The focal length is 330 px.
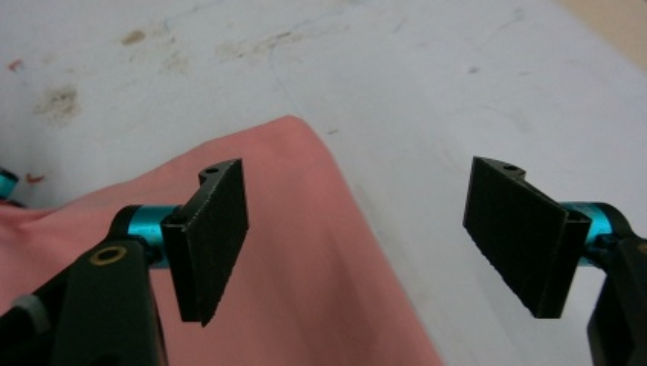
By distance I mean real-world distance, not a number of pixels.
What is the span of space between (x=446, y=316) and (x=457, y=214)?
0.051 meters

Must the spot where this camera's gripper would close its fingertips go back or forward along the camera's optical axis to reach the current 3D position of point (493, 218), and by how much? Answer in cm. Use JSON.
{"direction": "back", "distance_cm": 1.9}

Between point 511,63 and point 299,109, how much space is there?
141 mm

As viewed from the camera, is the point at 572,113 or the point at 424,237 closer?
the point at 424,237

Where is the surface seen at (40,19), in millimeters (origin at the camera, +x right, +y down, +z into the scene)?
(-208, -120, 243)

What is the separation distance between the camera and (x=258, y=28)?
0.764ft

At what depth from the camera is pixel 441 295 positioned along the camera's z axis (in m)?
0.155

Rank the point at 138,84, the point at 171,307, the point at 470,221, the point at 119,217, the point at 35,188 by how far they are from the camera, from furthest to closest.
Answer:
the point at 138,84, the point at 35,188, the point at 171,307, the point at 470,221, the point at 119,217

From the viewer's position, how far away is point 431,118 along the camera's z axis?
7.77 inches

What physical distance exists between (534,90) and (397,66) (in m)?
0.086

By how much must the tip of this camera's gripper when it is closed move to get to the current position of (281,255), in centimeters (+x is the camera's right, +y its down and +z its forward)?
(-2.9, 3.0, 5.2)

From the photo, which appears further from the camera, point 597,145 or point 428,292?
point 597,145

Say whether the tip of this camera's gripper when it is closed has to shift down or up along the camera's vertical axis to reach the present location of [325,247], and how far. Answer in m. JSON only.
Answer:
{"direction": "down", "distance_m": 0.026}

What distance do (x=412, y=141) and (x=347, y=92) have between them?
52 millimetres

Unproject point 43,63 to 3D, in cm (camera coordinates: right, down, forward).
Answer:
(-19.1, -8.1, 22.4)

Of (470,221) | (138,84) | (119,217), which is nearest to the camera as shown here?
(119,217)

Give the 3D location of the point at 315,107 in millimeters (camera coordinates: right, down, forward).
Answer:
(-5, -46, 203)

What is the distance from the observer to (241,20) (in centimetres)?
23.7

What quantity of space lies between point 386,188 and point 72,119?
196 millimetres

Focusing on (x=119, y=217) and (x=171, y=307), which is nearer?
(x=119, y=217)

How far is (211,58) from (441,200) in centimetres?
17.3

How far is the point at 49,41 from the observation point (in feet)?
0.764

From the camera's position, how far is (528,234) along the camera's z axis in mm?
80

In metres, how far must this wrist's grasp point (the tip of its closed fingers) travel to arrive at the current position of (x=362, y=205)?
0.064

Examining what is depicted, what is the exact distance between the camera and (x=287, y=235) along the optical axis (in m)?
0.168

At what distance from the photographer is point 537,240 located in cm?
7.7

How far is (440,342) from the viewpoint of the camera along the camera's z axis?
5.76 inches
